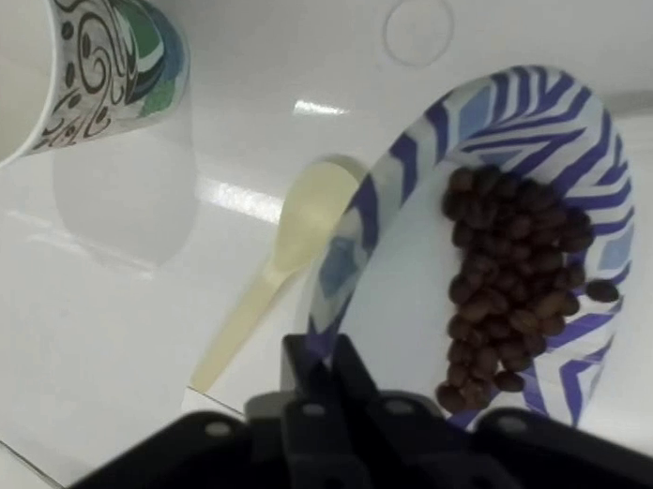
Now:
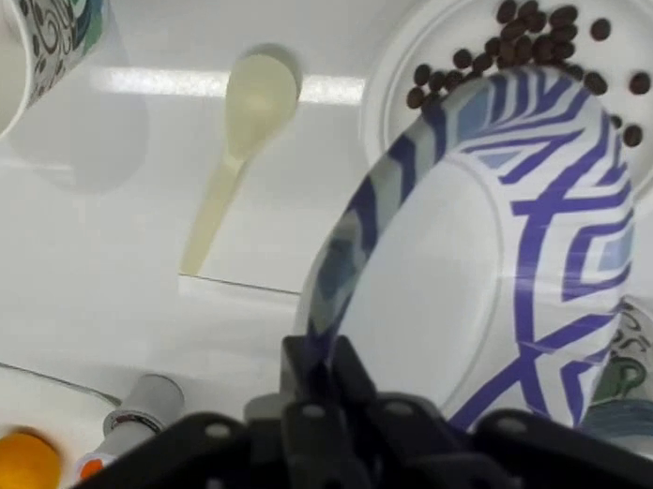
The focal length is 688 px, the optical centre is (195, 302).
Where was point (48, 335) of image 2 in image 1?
[35, 412]
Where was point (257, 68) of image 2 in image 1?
[326, 178]
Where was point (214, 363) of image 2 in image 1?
out of view
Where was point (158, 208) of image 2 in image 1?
[182, 306]
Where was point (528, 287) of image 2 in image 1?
out of view
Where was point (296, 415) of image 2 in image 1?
on the gripper
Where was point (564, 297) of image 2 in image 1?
out of view
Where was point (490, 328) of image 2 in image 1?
out of view
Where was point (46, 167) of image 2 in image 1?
[81, 230]
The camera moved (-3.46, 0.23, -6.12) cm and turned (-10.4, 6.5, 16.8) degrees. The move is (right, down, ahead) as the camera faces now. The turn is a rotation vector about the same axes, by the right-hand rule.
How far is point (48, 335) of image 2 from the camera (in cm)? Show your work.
Same point in image 1: (35, 412)
Lens distortion: small
Corrected for the turn = (35, 412) rotated by (10.4, -6.5, -16.8) degrees = (-24, 343)
Disparity in x = -24 - 48 = -72 px
Pixels from centre = -24 - 195 = -219 px
Depth = (focal length * move right - pixels from centre * move ahead) / disparity = (688 * (-3.46) - (-219) * (-6.12)) / (-72) = (-2380.48 - 1340.28) / (-72) = -3720.76 / (-72) = 51.7 cm
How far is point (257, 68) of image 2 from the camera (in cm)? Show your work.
Same point in image 1: (326, 178)
Lens distortion: small
Corrected for the turn = (326, 178) rotated by (10.4, -6.5, -16.8) degrees = (191, 24)
Disparity in x = 191 - 257 = -66 px
Pixels from centre = 191 - 195 = -4 px
Depth = (focal length * move right - pixels from centre * move ahead) / disparity = (688 * (-3.46) - (-4) * (-6.12)) / (-66) = (-2380.48 - 24.48) / (-66) = -2404.96 / (-66) = 36.4 cm
